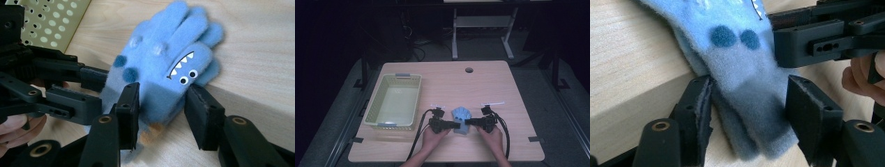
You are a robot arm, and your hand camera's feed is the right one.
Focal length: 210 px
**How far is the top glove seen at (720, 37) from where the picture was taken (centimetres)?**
Looks like 10.3 centimetres.

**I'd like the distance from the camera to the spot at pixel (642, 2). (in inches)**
4.1 inches from the camera.

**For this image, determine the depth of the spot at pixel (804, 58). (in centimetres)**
Around 12.4 centimetres.

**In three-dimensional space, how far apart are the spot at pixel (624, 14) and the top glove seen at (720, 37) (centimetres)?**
I'd say 4.7 centimetres.

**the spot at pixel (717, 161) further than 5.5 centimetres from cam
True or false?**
True.

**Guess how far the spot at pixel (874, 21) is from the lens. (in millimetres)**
Depth: 115 millimetres.

